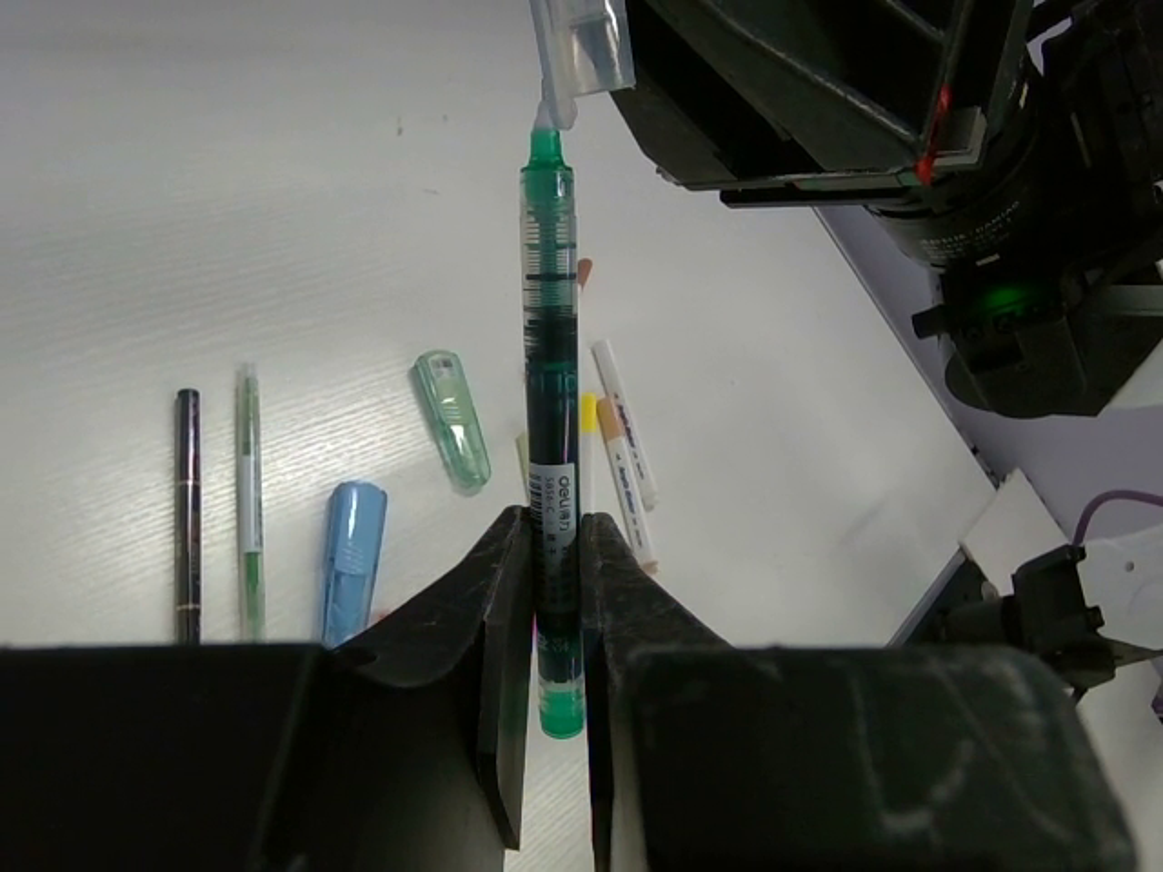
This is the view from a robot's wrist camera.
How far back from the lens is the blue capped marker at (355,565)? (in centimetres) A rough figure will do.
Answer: about 34cm
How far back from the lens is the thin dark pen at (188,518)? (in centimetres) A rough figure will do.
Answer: about 32cm
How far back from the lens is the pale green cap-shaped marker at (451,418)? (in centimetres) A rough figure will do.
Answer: about 41cm
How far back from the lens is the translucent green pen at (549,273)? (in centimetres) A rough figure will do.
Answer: about 12cm
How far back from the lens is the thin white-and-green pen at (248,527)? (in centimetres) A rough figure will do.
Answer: about 33cm
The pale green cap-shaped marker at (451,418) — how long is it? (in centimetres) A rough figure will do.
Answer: about 9cm
